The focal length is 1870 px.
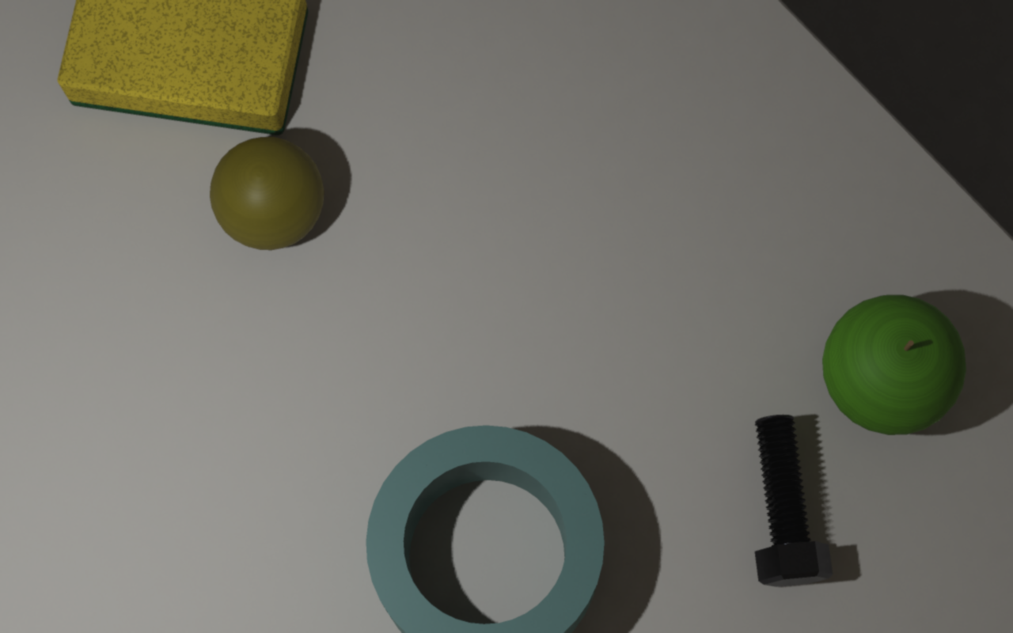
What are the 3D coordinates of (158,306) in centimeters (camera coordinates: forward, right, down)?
(95.3, -17.7, -0.5)

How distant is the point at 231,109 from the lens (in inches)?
37.44

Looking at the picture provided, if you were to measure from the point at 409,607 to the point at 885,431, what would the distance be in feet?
0.796

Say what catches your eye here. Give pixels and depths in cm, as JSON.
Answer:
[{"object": "bolt", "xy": [787, 511], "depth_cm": 90.0}]

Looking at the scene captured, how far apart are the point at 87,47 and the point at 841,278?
40.3cm

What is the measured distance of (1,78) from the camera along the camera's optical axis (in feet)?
3.239

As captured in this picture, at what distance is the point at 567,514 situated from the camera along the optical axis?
2.869 ft

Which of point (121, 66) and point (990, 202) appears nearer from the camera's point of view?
point (121, 66)

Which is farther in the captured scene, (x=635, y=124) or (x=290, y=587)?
(x=635, y=124)

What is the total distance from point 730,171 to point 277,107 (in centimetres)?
23.5

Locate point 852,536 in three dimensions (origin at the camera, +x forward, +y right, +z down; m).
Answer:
(0.919, 0.170, 0.108)

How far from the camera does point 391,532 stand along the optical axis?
873mm

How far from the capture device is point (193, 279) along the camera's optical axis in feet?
3.139

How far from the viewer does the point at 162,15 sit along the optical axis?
3.160ft

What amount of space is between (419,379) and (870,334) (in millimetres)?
224

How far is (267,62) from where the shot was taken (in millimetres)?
956

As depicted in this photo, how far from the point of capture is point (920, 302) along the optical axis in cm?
89.7
